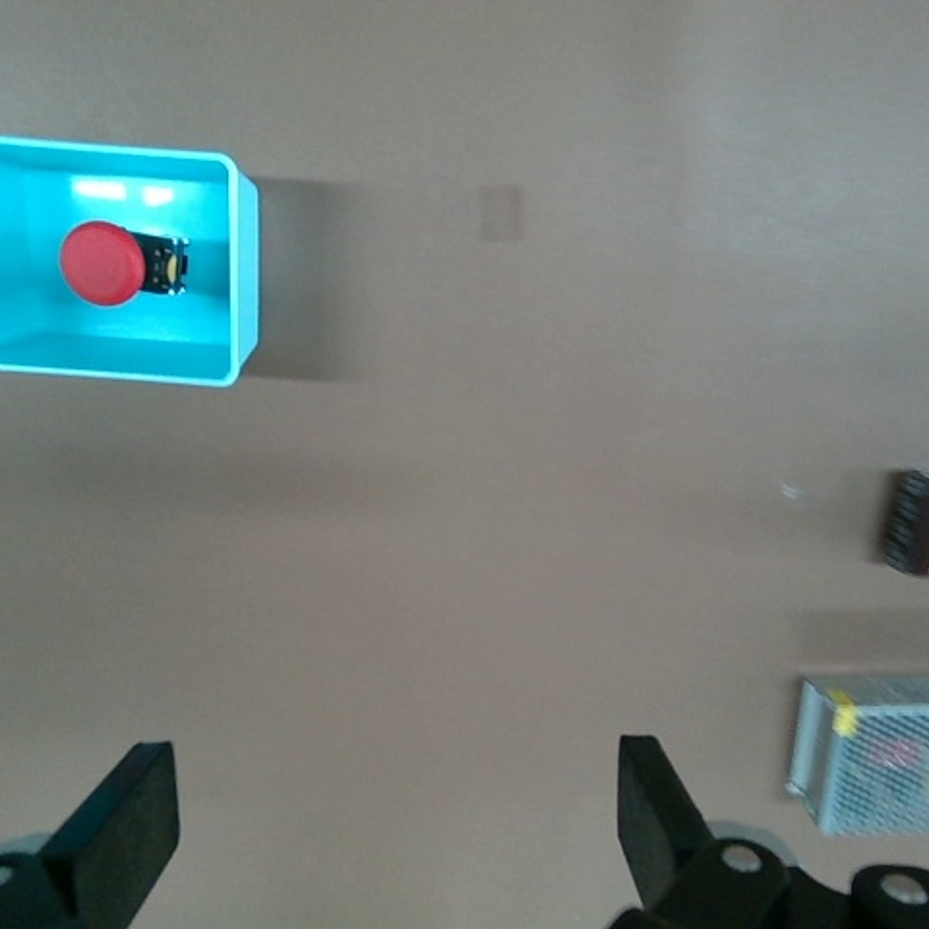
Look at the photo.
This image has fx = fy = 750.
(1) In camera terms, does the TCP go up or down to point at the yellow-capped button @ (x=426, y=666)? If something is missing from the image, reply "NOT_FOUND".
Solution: NOT_FOUND
